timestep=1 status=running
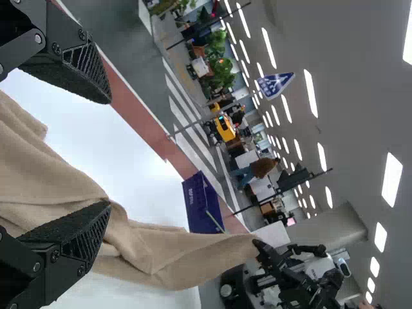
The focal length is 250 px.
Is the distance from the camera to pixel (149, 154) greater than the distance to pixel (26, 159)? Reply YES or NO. YES
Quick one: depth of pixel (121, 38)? That's 390cm.
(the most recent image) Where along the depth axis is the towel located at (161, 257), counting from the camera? Estimated at 51cm.
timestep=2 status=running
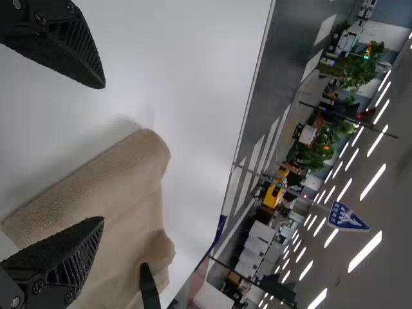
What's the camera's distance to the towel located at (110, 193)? Roughly 29cm from the viewpoint.
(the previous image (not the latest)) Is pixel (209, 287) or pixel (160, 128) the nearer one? The nearer one is pixel (209, 287).
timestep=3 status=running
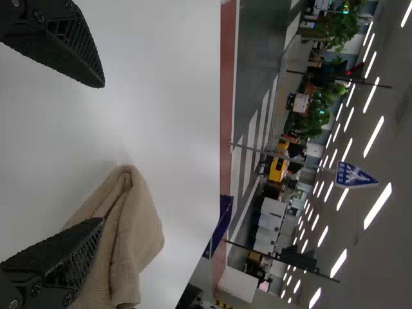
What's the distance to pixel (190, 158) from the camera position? Its depth is about 58cm.
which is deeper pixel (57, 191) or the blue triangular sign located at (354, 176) The blue triangular sign located at (354, 176) is more distant.
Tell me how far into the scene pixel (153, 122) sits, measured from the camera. Looks like 40cm.
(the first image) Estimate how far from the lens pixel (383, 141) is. Approximately 343cm.
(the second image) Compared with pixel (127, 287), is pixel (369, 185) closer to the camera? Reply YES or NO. NO
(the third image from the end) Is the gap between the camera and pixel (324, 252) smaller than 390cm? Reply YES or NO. YES
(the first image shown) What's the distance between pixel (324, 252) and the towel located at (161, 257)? Best guess: 284cm.
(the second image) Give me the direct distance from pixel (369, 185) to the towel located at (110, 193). Just about 724cm.
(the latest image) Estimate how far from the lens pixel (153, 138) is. Around 42cm.
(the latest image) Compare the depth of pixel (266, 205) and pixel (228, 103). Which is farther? I think pixel (266, 205).
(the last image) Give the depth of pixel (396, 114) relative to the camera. It's 513cm away.
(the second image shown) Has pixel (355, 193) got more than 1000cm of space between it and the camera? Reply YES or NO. NO
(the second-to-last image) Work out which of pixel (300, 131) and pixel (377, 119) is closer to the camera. Closer: pixel (377, 119)
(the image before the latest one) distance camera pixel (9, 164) I'd say 21cm.
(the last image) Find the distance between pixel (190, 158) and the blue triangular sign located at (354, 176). Somewhere around 323cm.
